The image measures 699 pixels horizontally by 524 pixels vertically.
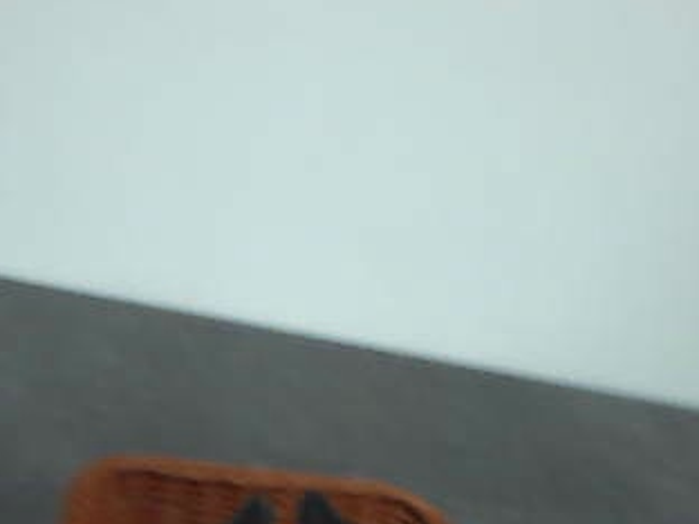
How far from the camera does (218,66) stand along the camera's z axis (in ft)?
2.312

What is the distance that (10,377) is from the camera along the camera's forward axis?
651mm

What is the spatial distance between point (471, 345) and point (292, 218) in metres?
0.185

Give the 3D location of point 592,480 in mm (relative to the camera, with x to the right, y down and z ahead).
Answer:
(173, 157, 738)

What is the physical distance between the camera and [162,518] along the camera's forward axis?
0.491 m

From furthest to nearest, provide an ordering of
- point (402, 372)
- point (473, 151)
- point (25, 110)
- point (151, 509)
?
point (402, 372) → point (473, 151) → point (25, 110) → point (151, 509)

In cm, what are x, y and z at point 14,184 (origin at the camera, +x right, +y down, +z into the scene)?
(-24.2, -5.6, 72.3)

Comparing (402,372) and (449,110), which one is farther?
(402,372)

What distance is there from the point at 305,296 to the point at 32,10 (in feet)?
0.946

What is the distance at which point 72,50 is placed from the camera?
0.688m

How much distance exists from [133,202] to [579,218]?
13.22 inches

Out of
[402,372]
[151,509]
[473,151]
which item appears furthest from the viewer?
[402,372]

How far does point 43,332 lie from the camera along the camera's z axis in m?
0.718

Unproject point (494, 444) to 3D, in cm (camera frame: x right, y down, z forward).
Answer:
(10.5, 13.3, 74.7)

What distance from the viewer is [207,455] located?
2.065 feet

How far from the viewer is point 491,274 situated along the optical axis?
0.797 m

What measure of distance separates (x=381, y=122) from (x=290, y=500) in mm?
323

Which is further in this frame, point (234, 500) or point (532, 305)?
point (532, 305)

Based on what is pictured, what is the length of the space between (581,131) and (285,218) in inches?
8.86

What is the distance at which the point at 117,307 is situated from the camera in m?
0.780

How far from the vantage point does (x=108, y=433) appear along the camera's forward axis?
0.625 m

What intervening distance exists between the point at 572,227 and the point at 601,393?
6.70 inches

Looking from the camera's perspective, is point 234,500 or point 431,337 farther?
point 431,337
